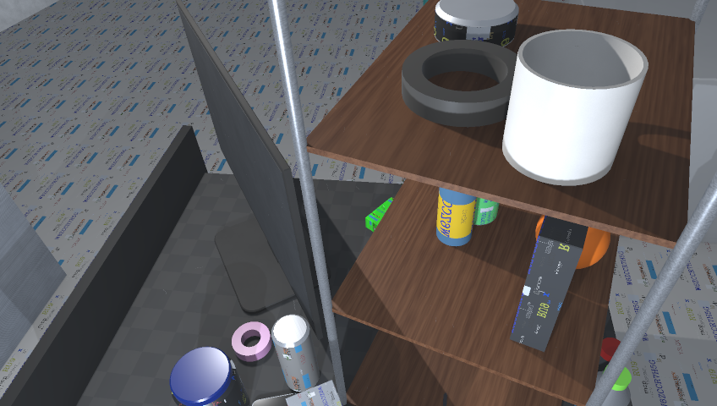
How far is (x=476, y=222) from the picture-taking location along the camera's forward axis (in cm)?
66.5

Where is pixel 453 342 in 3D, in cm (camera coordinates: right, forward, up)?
(10.2, 55.1, -15.1)

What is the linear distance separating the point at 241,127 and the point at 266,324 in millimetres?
357

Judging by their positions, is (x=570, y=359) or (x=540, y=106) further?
(x=570, y=359)

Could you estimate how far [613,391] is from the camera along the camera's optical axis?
0.630 m

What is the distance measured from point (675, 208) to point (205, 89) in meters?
0.796

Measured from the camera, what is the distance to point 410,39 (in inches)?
21.92

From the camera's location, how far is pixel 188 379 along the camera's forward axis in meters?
0.683

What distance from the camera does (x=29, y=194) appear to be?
210.6 centimetres

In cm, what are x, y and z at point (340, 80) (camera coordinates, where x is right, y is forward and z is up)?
(-9.3, 262.4, 62.6)

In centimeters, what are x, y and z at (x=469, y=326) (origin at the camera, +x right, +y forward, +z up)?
(12.3, 56.4, -13.7)

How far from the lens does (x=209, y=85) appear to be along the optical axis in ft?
2.801

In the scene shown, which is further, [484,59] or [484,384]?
[484,384]

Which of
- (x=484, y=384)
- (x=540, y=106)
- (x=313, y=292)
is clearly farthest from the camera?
(x=484, y=384)

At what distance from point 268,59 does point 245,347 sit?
2.281 m

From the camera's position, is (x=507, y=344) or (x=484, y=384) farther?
(x=484, y=384)

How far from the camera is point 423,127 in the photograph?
43.9 cm

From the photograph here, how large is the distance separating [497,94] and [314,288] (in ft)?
1.884

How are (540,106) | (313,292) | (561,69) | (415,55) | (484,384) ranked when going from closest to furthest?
(540,106)
(561,69)
(415,55)
(313,292)
(484,384)

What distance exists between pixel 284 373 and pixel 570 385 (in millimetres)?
405

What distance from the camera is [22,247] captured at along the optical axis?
157.8cm

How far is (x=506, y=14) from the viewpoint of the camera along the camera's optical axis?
0.508 meters

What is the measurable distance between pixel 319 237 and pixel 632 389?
1.260m
